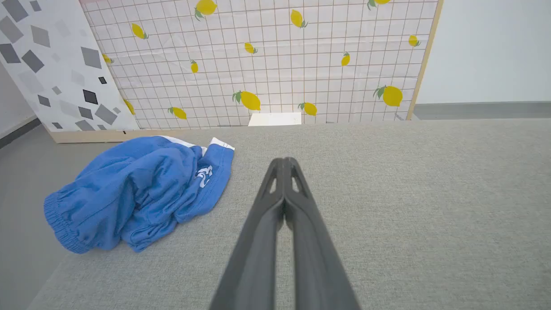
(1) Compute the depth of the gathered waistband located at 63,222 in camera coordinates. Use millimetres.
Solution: The gathered waistband located at 63,222 sits about 221 millimetres away.
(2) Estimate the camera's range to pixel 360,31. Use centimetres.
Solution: Its depth is about 74.2 centimetres.
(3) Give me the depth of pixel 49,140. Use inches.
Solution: Roughly 48.8 inches from the viewpoint.
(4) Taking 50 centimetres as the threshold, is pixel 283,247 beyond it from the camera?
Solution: No
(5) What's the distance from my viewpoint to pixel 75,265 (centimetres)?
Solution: 25.2 centimetres, roughly.
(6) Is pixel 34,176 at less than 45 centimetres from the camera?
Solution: No
